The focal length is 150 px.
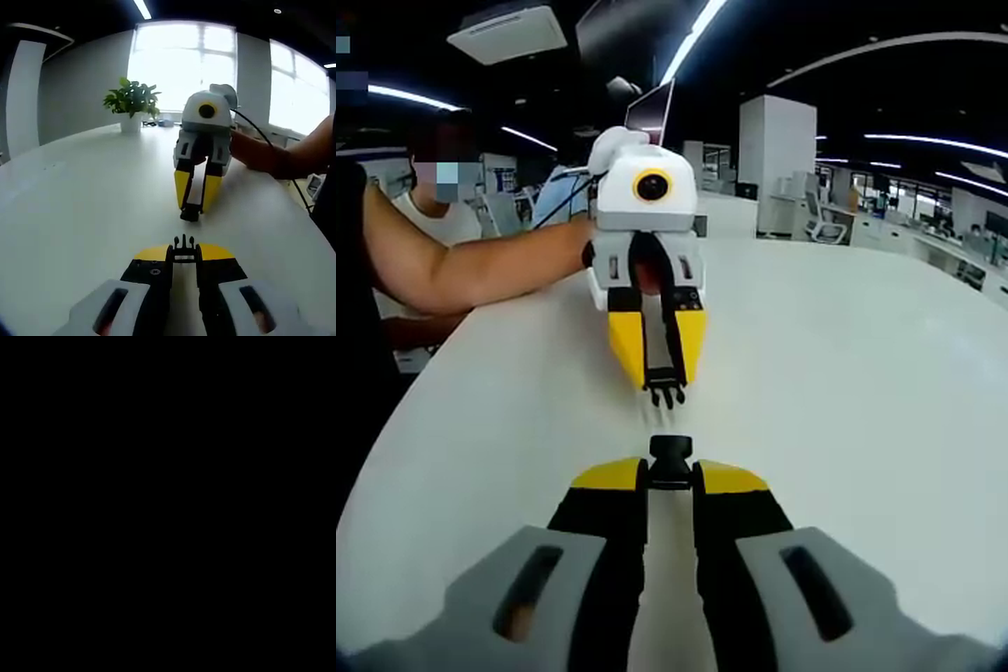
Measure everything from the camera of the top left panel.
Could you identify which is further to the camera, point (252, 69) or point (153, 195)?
point (252, 69)

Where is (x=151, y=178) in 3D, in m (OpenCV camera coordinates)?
(-0.032, 0.021, 0.288)

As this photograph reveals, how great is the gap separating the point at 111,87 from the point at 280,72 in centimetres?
290.3

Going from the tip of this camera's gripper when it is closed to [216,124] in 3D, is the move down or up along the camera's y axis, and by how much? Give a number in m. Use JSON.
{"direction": "up", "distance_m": 0.114}

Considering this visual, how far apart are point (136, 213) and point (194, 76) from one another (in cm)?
237.4

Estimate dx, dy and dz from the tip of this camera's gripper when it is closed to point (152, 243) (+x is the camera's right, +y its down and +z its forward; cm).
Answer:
(-2.5, 2.2, 2.1)

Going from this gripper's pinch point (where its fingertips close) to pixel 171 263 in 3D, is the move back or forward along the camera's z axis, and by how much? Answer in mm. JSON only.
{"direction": "back", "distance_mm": 39}

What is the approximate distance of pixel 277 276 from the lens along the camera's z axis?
0.084 metres

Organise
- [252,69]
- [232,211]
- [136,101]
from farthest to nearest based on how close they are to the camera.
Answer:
1. [252,69]
2. [136,101]
3. [232,211]

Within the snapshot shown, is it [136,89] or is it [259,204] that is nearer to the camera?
[259,204]

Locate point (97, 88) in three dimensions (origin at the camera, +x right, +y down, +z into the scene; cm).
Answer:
(-124.0, -136.6, 207.5)

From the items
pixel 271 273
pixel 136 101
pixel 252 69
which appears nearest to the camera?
pixel 271 273

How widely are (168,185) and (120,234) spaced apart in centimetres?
13.5

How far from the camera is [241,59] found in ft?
5.546

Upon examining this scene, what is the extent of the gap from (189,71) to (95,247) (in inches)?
97.39

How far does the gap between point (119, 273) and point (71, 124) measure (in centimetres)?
300.8

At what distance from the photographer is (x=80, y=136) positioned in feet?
2.727

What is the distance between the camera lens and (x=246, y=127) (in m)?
1.882

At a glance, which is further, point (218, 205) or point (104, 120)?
point (104, 120)

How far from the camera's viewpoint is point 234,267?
0.214 ft

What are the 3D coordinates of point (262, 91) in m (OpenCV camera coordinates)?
(1.479, -1.276, 1.809)

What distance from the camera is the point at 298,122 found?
1839mm

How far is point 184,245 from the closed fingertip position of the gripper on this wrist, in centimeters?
1.2

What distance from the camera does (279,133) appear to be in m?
1.962

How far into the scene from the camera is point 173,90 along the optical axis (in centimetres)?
210.5

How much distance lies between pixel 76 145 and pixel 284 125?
2.856 m

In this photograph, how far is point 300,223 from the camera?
0.146 m
